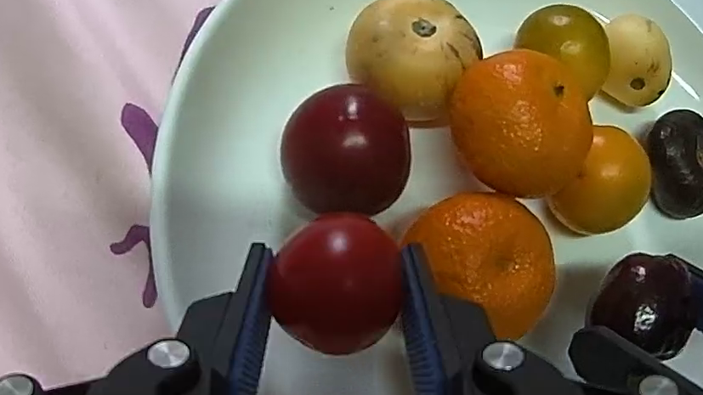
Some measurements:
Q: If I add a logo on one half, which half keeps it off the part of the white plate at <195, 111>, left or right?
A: right
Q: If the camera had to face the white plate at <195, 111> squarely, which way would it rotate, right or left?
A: left
